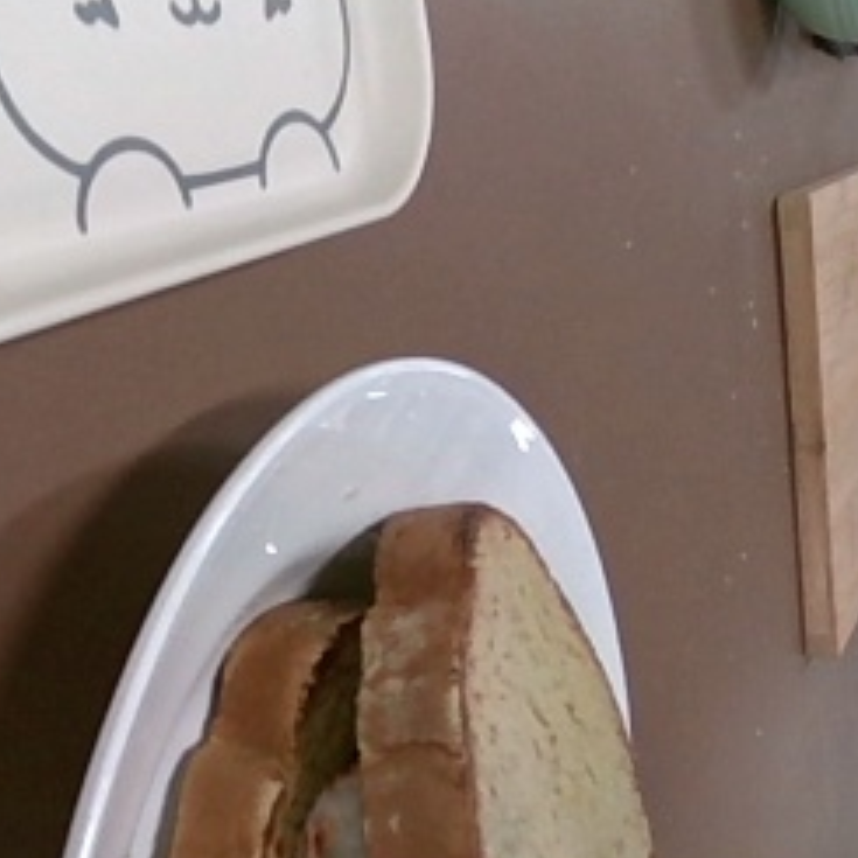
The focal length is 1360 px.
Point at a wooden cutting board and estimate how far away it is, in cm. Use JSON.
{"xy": [835, 278], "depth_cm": 70.1}
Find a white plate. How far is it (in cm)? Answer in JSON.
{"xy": [407, 436], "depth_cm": 24.6}
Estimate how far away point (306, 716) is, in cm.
21.5
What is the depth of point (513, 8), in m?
0.373
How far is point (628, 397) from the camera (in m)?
0.451
